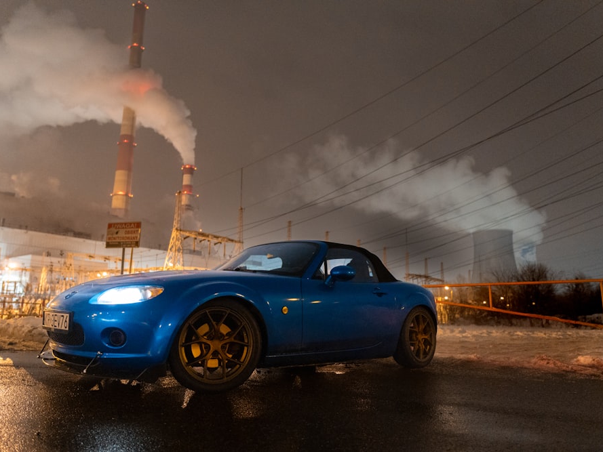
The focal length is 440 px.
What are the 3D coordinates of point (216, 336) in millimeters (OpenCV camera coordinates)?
(-640, 835, 3286)

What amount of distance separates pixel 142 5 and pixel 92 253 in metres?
41.9

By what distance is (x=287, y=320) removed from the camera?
360 centimetres

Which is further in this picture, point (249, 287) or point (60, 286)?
point (60, 286)

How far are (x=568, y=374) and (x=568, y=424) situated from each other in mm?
2323

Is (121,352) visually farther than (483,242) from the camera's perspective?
No

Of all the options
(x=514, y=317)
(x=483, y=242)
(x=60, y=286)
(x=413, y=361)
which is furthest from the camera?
(x=483, y=242)

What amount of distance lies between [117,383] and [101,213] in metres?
73.4

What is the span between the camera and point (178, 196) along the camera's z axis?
38.1 m

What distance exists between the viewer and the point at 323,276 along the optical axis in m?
4.20

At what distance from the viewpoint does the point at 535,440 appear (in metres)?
2.35

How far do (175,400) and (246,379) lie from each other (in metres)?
0.53

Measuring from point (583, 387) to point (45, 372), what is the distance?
498cm

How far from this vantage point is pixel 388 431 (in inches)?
96.1

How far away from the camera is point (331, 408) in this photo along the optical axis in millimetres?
2945

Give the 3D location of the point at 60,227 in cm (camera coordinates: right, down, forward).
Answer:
(-3658, 23, 6554)

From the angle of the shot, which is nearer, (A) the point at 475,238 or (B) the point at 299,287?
(B) the point at 299,287

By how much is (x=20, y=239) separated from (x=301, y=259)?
197 ft

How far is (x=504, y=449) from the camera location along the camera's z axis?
2180mm

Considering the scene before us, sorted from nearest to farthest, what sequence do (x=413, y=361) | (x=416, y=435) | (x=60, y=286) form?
(x=416, y=435) < (x=413, y=361) < (x=60, y=286)

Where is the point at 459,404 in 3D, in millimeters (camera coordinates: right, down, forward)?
(1133, 1286, 3155)

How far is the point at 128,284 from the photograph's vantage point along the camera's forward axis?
3169 millimetres

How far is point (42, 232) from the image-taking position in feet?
183
